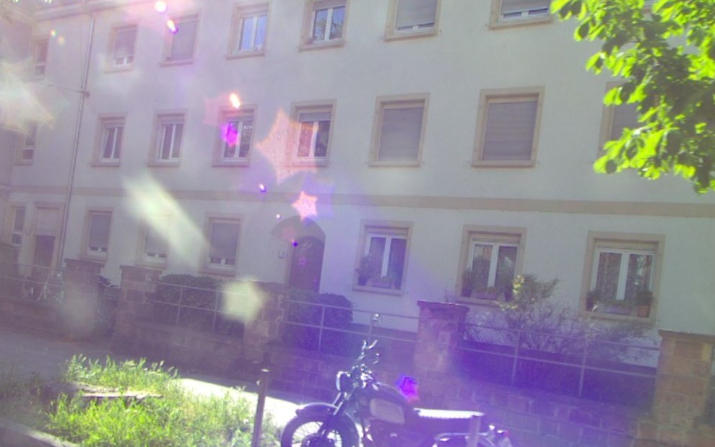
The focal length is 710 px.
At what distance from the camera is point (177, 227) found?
69.2ft

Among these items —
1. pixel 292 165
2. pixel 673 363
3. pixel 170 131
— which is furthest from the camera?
pixel 170 131

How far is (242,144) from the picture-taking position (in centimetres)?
2075

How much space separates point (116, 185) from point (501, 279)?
13.2 metres

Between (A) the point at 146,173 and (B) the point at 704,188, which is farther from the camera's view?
(A) the point at 146,173

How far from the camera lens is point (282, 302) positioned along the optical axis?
11.4m

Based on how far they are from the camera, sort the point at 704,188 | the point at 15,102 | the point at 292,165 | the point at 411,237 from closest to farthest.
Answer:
the point at 704,188
the point at 411,237
the point at 292,165
the point at 15,102

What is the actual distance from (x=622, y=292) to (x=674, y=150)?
1079 cm

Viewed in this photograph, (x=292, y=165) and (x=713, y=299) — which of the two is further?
(x=292, y=165)

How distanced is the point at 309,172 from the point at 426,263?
4.22 m

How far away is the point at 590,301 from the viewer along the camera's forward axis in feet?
48.1

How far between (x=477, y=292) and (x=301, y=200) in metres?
5.41

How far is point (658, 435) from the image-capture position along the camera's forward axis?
806 centimetres

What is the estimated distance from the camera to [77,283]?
45.1 ft

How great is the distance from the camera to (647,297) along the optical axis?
13988mm

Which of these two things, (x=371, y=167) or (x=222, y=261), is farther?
(x=222, y=261)

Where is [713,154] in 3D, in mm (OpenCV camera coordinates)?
(2200, -401, 4611)

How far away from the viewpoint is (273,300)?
11240 mm

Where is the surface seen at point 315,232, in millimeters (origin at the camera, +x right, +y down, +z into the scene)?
(-1131, 248, 18875)

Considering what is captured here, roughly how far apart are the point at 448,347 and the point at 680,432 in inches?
117

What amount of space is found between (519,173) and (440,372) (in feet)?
24.0

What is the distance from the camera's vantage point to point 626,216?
1452 centimetres

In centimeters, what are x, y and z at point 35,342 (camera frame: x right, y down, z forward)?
(-624, 220, 1336)
